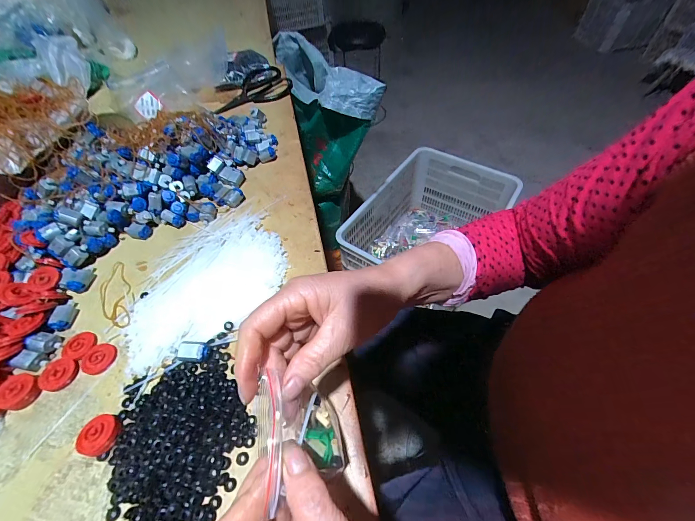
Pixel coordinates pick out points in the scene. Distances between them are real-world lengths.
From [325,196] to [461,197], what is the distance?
0.677 metres

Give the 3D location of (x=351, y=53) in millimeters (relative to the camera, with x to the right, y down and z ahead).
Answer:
(22, -1209, 1808)

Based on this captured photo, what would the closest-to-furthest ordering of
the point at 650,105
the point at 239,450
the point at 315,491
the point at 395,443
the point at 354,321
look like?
1. the point at 315,491
2. the point at 354,321
3. the point at 239,450
4. the point at 395,443
5. the point at 650,105

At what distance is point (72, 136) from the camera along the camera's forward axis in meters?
0.466

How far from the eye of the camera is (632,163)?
22.4 cm

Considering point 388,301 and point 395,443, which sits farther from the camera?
point 395,443

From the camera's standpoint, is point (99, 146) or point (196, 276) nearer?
point (196, 276)

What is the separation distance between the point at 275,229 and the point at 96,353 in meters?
0.241

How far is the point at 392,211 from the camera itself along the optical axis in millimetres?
1282

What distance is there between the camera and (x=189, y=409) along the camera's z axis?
27.8cm

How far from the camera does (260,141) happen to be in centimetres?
52.4

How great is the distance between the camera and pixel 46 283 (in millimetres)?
371

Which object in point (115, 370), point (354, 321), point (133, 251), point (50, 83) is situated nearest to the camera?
point (354, 321)

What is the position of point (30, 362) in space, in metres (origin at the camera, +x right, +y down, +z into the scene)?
(-0.328, 0.106, 0.321)

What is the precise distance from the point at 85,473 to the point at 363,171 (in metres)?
1.551

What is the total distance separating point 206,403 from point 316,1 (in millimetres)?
2676

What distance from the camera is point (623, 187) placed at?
0.229 metres

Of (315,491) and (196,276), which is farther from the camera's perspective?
(196,276)

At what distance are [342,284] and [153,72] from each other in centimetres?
68.8

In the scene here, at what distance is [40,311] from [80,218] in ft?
0.407

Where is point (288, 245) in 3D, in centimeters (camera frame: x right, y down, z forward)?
(-7.8, -2.0, 40.8)

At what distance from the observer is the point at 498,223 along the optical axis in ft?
1.111

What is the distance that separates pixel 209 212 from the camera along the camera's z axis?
1.438ft
